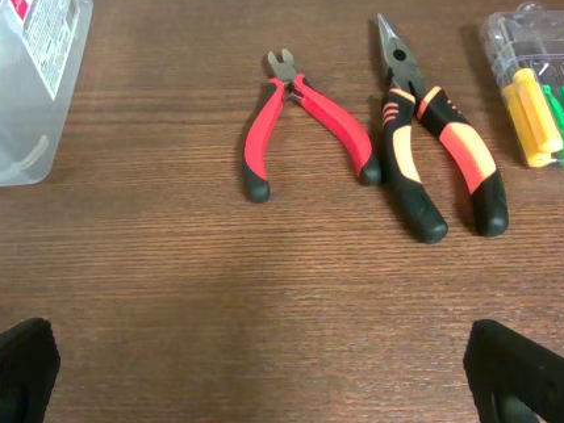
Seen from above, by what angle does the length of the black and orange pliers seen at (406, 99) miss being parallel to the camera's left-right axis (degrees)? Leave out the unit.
80
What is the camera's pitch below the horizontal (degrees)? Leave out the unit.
61
